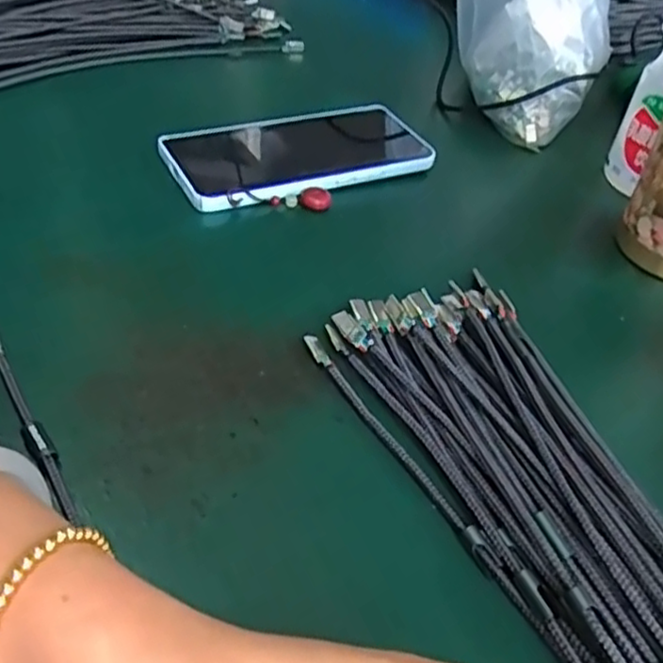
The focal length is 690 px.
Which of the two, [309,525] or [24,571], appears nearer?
[24,571]

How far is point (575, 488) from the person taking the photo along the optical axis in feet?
0.86

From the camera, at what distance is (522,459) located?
10.77 inches

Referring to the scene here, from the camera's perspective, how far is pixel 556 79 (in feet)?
1.61

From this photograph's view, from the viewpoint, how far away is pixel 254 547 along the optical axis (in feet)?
0.84

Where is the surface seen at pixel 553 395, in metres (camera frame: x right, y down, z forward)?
(0.097, 0.028, 0.302)

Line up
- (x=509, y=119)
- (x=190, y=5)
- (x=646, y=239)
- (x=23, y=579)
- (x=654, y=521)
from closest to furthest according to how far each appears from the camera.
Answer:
(x=23, y=579)
(x=654, y=521)
(x=646, y=239)
(x=509, y=119)
(x=190, y=5)

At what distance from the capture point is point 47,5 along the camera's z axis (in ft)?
1.84

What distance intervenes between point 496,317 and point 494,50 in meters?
0.25

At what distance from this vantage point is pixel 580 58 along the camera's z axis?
491 millimetres

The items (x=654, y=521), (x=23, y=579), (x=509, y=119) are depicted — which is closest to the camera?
(x=23, y=579)

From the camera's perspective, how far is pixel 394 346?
0.32 meters

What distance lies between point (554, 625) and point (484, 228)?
1.355 feet

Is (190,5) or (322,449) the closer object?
(322,449)

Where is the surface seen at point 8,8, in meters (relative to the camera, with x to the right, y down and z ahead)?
(-0.258, -0.257, 0.551)

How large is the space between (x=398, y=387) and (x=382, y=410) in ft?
0.04

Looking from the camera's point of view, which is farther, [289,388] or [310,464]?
[289,388]

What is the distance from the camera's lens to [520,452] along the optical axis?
276mm

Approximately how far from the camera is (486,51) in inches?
19.32

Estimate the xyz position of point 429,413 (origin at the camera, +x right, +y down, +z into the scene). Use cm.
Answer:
(4.1, 3.5, 29.0)

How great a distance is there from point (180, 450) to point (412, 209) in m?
0.35

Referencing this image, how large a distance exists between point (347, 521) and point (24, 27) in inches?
19.11

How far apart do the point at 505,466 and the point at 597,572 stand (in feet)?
0.16
